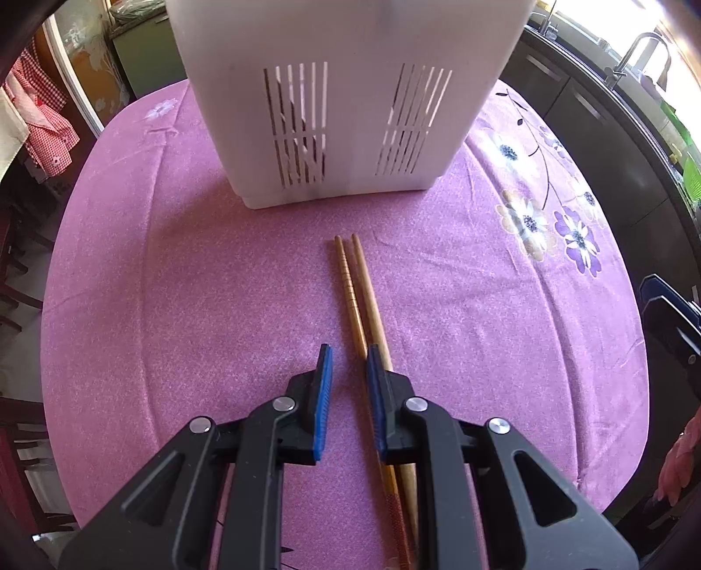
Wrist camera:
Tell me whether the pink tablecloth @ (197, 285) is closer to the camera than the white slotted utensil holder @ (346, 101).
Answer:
nope
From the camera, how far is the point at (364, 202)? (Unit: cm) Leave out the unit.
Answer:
16.8
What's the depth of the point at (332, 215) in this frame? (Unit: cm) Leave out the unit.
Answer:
16.3
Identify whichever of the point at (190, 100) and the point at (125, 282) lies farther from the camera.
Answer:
point at (190, 100)
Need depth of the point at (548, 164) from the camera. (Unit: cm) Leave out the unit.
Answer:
21.1
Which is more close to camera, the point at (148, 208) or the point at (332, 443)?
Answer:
point at (332, 443)
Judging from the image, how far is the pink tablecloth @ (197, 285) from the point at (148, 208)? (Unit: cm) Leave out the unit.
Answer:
8.7
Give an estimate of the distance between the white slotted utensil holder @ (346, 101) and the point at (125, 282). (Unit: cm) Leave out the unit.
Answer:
17.3
